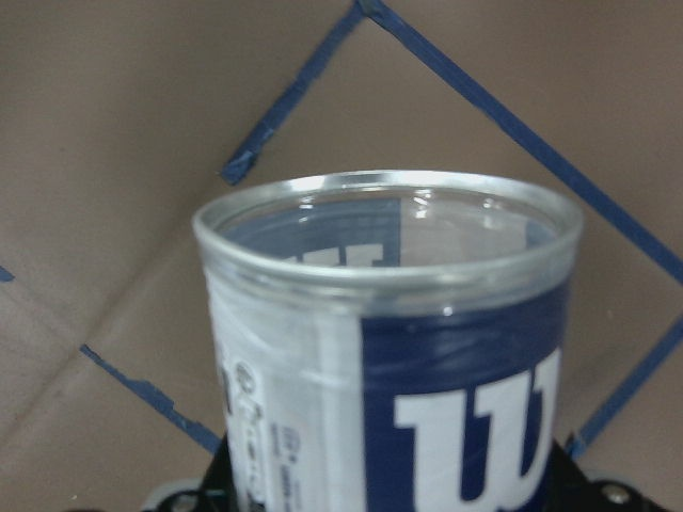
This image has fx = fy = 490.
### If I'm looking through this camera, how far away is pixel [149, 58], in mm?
258mm.

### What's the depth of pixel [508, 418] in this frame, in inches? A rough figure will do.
4in.

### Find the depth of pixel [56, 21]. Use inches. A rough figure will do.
10in.

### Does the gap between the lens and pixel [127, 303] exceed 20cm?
Yep.

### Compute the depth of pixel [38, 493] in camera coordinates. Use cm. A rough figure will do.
28cm.

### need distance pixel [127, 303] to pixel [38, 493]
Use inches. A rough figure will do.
5in.

